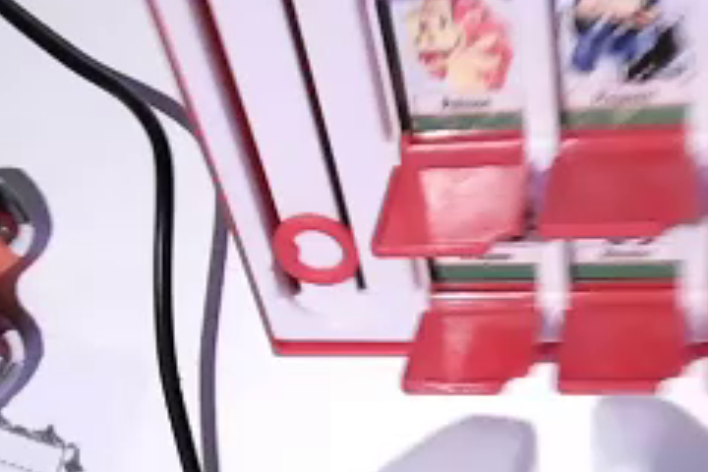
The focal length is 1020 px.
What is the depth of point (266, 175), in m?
0.213
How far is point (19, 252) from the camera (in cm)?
26.2
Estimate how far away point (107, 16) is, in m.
0.267
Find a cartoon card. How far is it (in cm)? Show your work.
Location: (449, 36)
Endpoints: (395, 66), (510, 55)
Span in pixels = sqrt((510 - 395)^2 + (66 - 55)^2) = 116 px
Physical span: about 2.2 cm
Distance from the camera = focal length * physical span / span in pixels = 1020 * 2.2 / 116 = 19.3 cm
